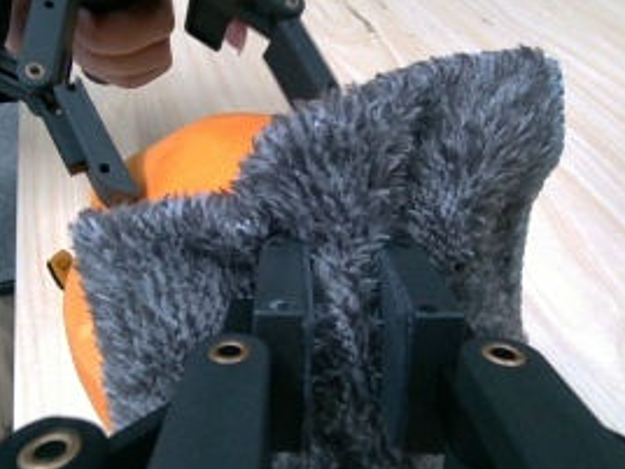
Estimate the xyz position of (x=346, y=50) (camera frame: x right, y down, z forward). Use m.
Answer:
(0.024, -0.135, 0.372)

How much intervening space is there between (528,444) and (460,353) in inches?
0.75

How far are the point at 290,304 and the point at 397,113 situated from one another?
41 mm

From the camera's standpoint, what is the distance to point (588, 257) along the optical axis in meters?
0.242

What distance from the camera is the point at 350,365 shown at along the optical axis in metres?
0.090

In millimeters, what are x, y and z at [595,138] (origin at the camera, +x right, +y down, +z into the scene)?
(160, -54, 295)

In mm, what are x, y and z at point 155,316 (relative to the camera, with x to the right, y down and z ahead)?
(-30, 15, 93)

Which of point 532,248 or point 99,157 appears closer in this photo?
point 99,157

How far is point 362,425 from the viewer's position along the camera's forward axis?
9.1 centimetres

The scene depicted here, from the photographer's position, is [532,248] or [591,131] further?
[591,131]

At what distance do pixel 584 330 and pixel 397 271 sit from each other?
169 mm

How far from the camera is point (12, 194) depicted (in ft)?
4.352

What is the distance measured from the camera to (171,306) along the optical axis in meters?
0.093

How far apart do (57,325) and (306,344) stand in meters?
0.199

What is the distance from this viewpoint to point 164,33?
21.4 centimetres

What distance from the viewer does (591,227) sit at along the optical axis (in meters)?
0.254

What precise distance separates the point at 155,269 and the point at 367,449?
0.051m

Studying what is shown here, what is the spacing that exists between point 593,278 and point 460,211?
16.9 cm

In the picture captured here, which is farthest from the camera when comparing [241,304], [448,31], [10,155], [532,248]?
[10,155]

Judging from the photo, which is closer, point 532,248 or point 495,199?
point 495,199

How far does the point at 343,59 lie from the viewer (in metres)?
0.363

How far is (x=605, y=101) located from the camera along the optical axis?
317 mm

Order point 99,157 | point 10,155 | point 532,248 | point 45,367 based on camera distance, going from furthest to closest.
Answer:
point 10,155 → point 532,248 → point 45,367 → point 99,157
